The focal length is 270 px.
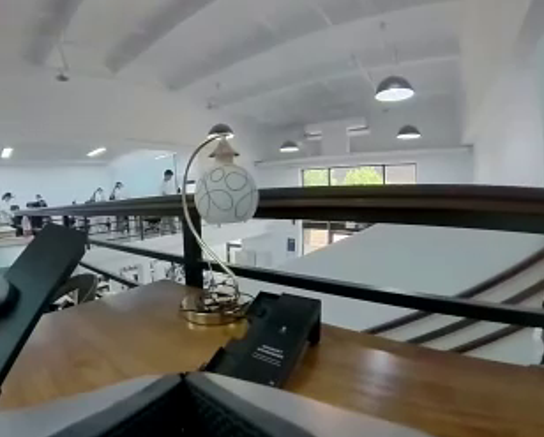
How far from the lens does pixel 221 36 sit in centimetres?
445.3

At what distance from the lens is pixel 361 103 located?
6.682m

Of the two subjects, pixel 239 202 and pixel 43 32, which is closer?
pixel 239 202

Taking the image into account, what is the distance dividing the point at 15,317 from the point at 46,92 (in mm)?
6115

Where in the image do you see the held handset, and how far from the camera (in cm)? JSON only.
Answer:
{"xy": [7, 314], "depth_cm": 11.2}

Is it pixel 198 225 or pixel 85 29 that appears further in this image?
pixel 85 29

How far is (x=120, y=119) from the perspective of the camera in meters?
5.077

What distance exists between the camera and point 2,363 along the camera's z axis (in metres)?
0.091

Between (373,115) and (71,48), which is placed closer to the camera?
(71,48)

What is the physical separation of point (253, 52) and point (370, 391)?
226.08 inches

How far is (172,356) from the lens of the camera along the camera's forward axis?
0.481 metres

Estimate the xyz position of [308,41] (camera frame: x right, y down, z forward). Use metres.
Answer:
(0.821, -3.254, 4.751)

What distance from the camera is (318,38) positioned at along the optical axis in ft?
15.280

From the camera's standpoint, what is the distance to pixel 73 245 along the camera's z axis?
7.06 inches

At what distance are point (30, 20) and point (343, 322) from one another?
5540 millimetres

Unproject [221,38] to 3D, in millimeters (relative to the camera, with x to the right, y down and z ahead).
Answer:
(-741, -3357, 4518)

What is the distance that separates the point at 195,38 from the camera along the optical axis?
434.5 cm

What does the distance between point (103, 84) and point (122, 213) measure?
525.5cm
